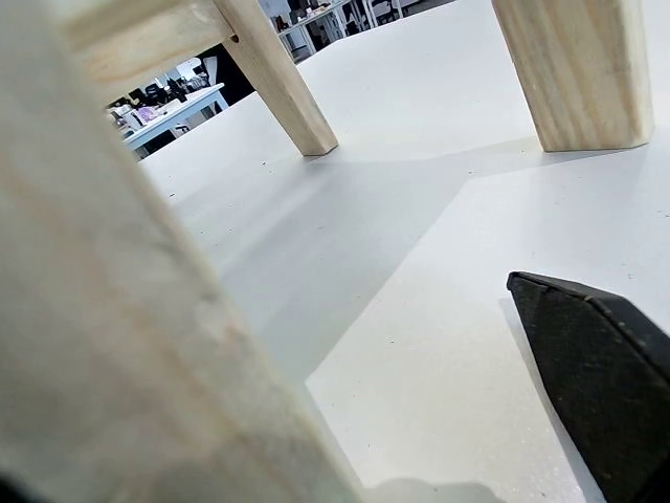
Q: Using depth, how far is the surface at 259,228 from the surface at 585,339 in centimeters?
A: 20.5 centimeters
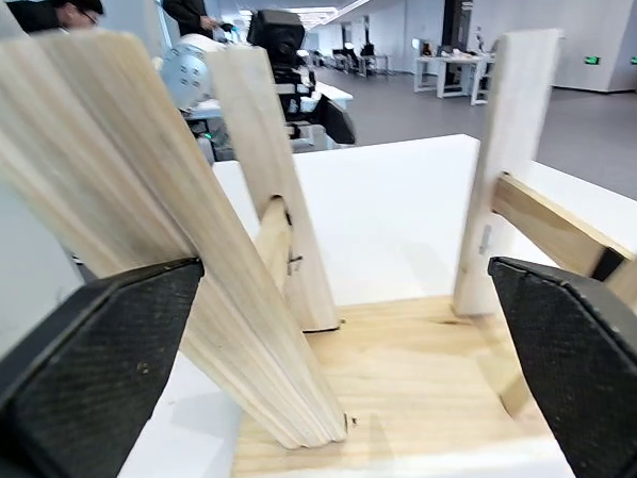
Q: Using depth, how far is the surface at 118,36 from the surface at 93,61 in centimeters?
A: 0.8 centimeters
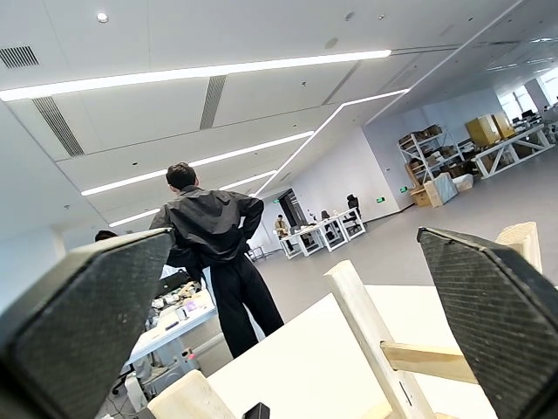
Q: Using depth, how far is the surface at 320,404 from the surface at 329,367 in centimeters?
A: 9.9 centimeters
